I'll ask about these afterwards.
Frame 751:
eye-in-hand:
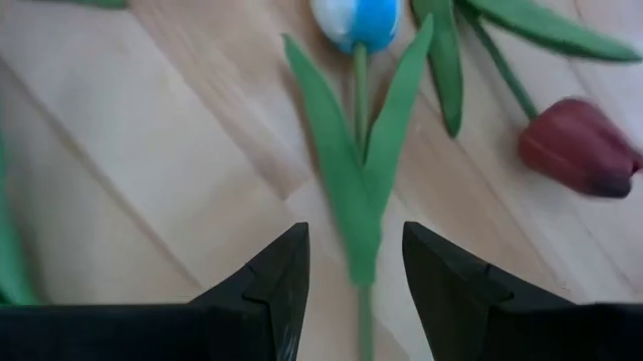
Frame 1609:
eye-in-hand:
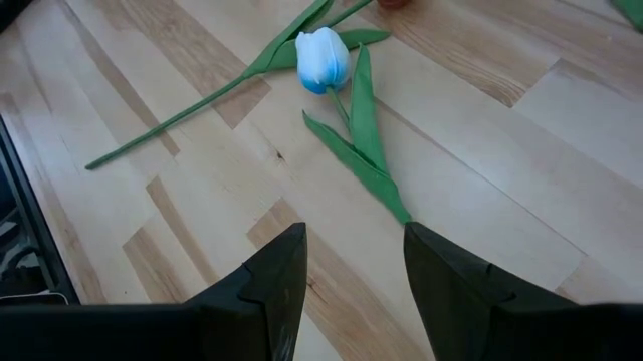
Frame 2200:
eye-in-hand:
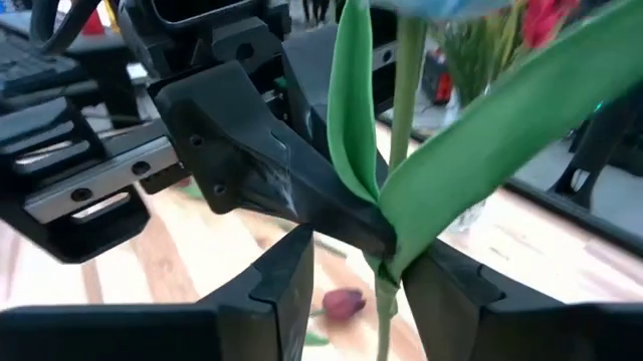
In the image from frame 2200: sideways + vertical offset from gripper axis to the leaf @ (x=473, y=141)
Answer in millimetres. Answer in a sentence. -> Translate 21mm to the right and 39mm up.
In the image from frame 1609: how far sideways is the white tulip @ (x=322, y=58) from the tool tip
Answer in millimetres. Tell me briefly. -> 14mm to the left, approximately.
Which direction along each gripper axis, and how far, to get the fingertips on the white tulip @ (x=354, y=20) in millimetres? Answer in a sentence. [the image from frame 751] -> Shift 0mm to the left, 68mm up and 33mm forward.
